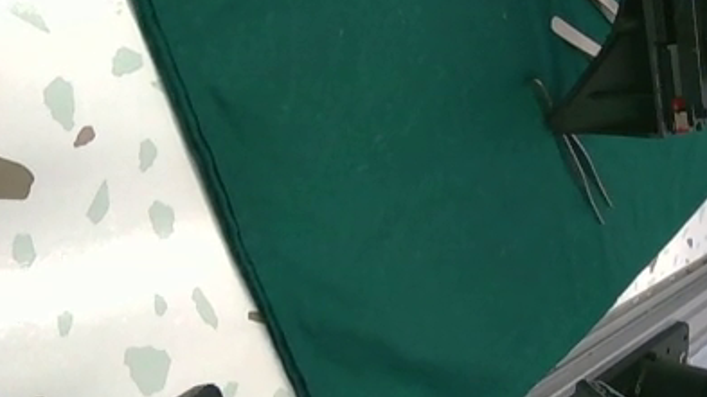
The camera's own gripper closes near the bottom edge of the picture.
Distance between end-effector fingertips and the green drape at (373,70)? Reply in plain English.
From the end effector fingertips to the green drape at (373,70) it is 22.0 cm.
